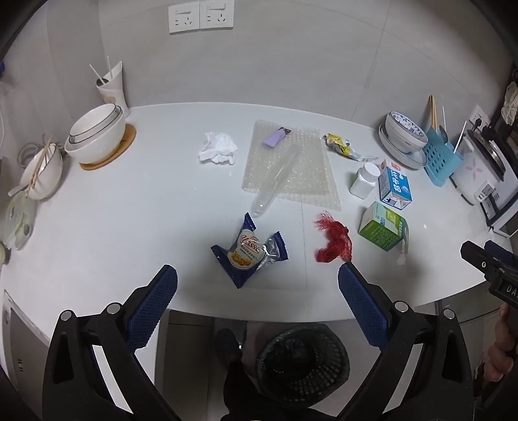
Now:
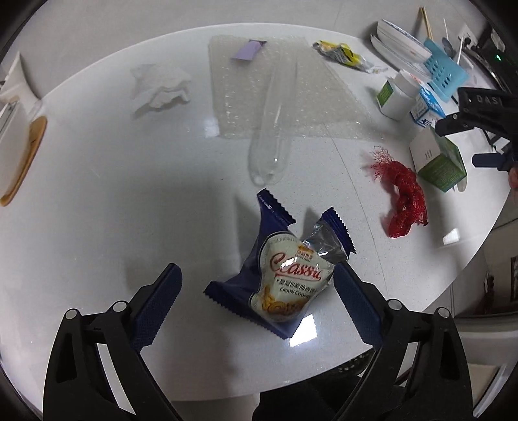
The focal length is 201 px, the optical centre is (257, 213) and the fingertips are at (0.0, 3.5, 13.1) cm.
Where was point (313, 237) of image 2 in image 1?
[267, 244]
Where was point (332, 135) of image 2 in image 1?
[302, 201]
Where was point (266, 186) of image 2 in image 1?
[251, 214]
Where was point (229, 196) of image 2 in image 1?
[236, 216]
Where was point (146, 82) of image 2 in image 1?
[212, 144]
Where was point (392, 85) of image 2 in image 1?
[358, 172]
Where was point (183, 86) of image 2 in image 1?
[232, 154]
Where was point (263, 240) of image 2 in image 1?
[241, 231]
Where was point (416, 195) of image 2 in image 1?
[340, 241]
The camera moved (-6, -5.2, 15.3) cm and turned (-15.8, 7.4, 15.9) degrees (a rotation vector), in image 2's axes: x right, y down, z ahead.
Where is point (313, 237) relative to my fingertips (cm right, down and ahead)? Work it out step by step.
Match in image 1: (267, 244)
Lens distortion: small
Corrected for the turn = (267, 244) rotated by (15.8, -7.4, -15.9) degrees = (242, 189)
Shift in x = 242 − 313 = -71 px
Pixels from centre = 242 − 257 = -15 px
Depth = (focal length × move right − pixels from centre × move ahead) / shift = (201 × (-6) − (-15) × 15.3) / (-71) = (-1206 − (-229.5)) / (-71) = -976.5 / (-71) = 13.8 cm
Right of the camera ≈ 4.0 cm
Down from the camera ≈ 1.8 cm
From the fingertips = (right, down, depth) − fingertips = (4.0, 1.8, 13.8) − (0.0, 3.5, 13.1) = (4.0, -1.7, 0.7) cm
Would the fingertips close on that exact spot? maybe
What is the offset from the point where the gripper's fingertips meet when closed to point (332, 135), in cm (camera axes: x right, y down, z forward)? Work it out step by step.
Match in image 1: (302, 201)
Lens distortion: too large to triangulate
Depth by eye ≈ 17.8 cm
Right of the camera ≈ 7.5 cm
Down from the camera ≈ -7.7 cm
From the fingertips = (right, down, depth) − fingertips = (7.5, -7.7, 17.8) − (0.0, 3.5, 13.1) = (7.5, -11.2, 4.7) cm
Would the fingertips close on that exact spot? no
